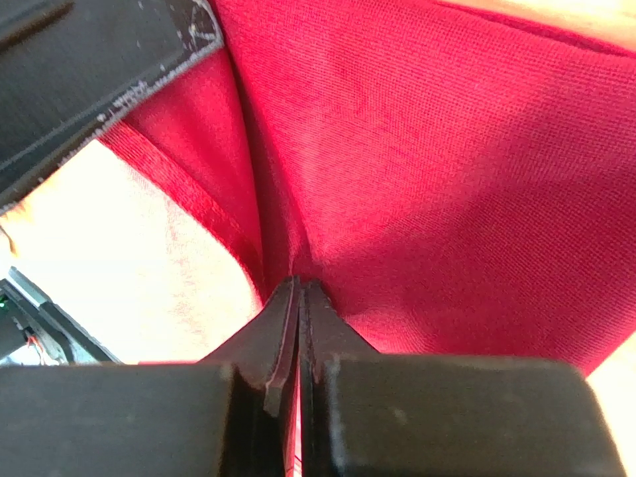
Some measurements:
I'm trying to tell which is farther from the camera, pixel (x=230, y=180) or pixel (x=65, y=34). pixel (x=230, y=180)
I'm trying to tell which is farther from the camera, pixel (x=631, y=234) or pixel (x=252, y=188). pixel (x=252, y=188)
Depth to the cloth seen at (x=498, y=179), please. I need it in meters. 0.095 m
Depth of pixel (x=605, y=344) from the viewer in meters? 0.098 m
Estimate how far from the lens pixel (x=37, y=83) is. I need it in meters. 0.087 m
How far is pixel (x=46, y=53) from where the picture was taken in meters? 0.087 m
